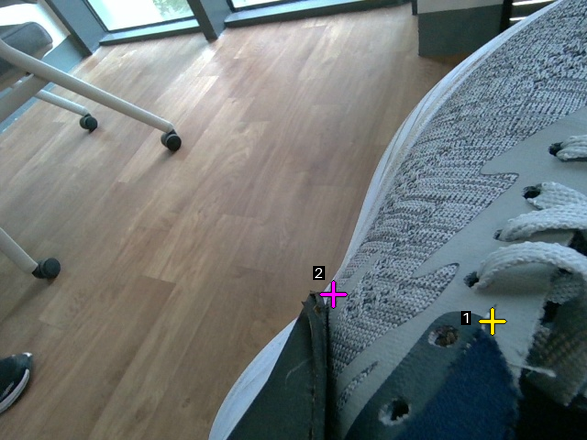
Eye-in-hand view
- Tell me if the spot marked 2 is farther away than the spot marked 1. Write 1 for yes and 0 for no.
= 1
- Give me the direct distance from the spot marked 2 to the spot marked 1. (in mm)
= 39
